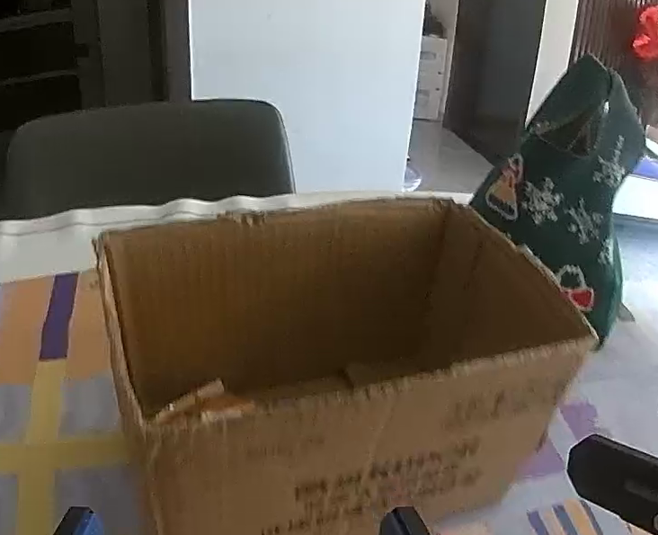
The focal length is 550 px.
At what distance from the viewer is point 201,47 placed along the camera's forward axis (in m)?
1.251

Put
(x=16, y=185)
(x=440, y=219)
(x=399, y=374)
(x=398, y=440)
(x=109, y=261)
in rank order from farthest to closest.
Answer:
(x=16, y=185) → (x=399, y=374) → (x=440, y=219) → (x=109, y=261) → (x=398, y=440)

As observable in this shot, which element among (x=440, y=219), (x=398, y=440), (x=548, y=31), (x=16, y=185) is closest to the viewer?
(x=398, y=440)

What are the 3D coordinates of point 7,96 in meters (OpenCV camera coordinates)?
(-1.821, -1.105, 2.774)

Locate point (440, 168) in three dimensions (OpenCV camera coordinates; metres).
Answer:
(0.606, -0.547, 2.941)

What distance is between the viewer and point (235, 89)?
4.378 ft

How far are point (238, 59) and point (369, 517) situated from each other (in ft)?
4.055

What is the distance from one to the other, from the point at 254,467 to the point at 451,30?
11.905ft

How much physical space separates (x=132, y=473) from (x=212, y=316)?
0.117 meters

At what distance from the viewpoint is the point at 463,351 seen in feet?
1.237

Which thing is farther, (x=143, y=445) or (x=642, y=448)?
(x=642, y=448)

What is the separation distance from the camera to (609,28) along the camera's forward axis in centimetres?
220.9

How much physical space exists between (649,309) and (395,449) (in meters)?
2.186

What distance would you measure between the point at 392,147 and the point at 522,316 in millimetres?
1282

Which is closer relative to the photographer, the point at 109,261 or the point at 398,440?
the point at 398,440

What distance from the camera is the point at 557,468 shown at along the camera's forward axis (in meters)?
0.367

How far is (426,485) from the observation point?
0.899 ft

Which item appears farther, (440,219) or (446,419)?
(440,219)

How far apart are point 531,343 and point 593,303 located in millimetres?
177

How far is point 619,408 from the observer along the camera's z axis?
1.411ft

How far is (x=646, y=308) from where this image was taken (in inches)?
78.76

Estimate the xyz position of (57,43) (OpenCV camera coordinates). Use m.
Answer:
(-1.469, -1.365, 2.734)

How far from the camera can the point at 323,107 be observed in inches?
56.13
